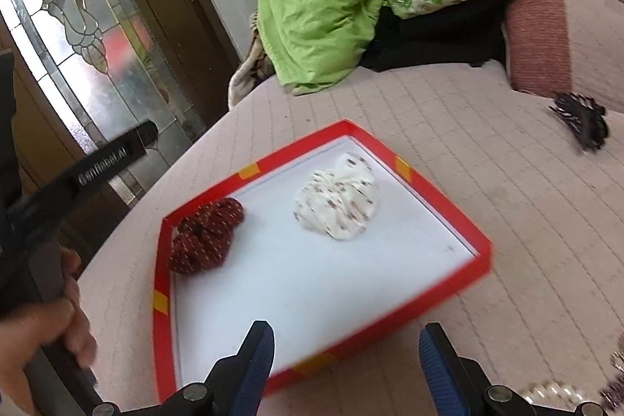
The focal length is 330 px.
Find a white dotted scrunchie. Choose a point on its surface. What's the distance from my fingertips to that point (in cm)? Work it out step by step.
Where the fingertips would meet: at (348, 334), depth ≈ 12.9 cm
White dotted scrunchie: at (339, 205), depth ≈ 27.0 cm
Forward = object depth - fingertip depth = 27.0 - 12.9 = 14.1 cm
Right of the fingertips ≈ -0.7 cm
Down from the fingertips ≈ -6.9 cm
Straight-line distance = sqrt(forward^2 + right^2 + down^2) = sqrt(14.1^2 + (-0.7)^2 + (-6.9)^2) = 15.7 cm
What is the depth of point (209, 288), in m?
0.296
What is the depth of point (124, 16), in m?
0.596
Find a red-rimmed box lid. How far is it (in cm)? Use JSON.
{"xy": [464, 269], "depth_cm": 20.1}
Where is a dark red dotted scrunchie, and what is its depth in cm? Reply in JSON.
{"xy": [207, 235], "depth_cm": 31.1}
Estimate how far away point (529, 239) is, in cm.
23.8
